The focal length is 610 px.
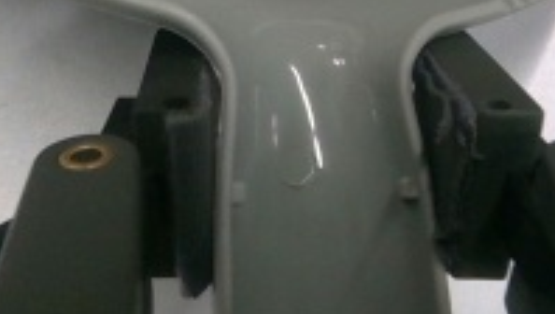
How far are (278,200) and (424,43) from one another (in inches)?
1.37

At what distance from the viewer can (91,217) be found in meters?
0.07

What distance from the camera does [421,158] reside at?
0.302ft

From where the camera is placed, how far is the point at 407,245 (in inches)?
3.45

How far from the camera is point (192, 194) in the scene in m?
0.08

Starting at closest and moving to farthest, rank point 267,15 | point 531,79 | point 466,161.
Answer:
1. point 466,161
2. point 267,15
3. point 531,79

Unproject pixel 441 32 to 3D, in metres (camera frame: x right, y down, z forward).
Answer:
(0.027, -0.020, 0.099)

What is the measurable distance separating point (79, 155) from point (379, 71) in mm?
48

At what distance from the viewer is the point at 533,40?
0.14m

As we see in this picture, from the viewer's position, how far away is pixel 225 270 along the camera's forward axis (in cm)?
8.6

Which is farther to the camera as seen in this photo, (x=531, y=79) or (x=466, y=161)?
(x=531, y=79)

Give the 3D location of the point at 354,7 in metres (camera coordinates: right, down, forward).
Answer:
(0.014, -0.027, 0.110)

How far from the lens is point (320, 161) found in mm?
91

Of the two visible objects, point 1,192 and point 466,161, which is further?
point 1,192

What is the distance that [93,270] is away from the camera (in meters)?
0.06

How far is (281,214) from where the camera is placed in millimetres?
88

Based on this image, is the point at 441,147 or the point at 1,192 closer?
the point at 441,147

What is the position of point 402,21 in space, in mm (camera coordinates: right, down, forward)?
(22, -24, 104)

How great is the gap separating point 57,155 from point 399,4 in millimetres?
66

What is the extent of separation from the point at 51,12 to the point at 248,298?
0.223ft

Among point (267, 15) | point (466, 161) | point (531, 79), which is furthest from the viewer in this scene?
point (531, 79)

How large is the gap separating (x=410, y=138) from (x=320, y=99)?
0.01m
